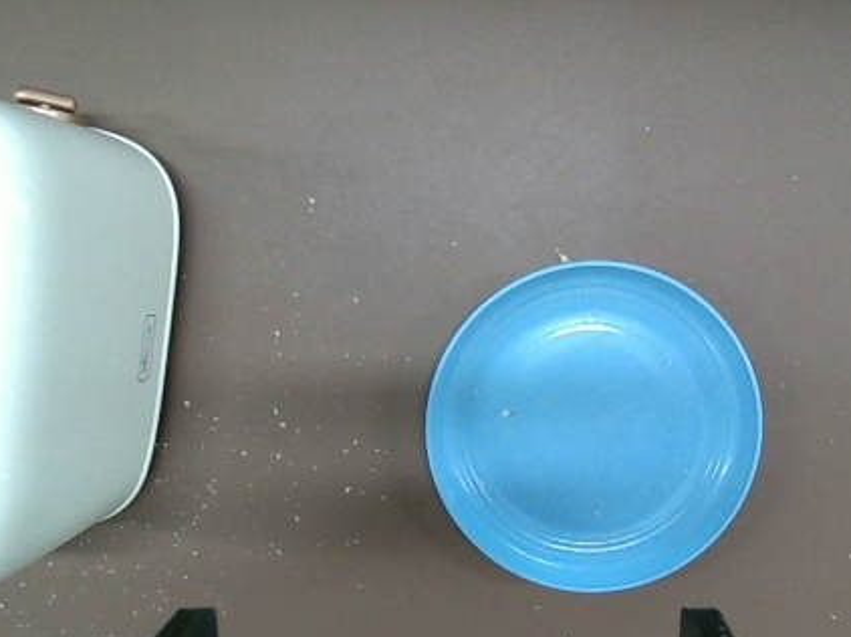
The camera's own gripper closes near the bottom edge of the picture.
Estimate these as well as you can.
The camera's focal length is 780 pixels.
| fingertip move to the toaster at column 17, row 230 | left 18cm, up 9cm, forward 15cm |
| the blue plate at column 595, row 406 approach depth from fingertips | 31cm |
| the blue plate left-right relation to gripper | right |
